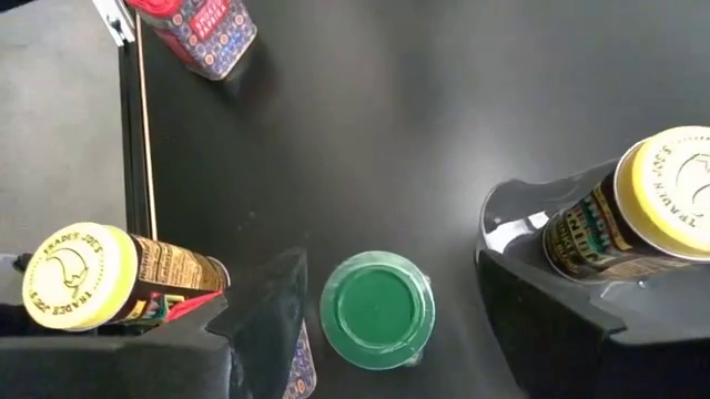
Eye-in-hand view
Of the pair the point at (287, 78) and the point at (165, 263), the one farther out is the point at (287, 78).
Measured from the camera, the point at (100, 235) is 0.17 m away.
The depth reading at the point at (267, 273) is 0.08 m.
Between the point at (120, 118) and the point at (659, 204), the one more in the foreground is the point at (659, 204).
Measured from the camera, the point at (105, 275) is 0.16 m away.
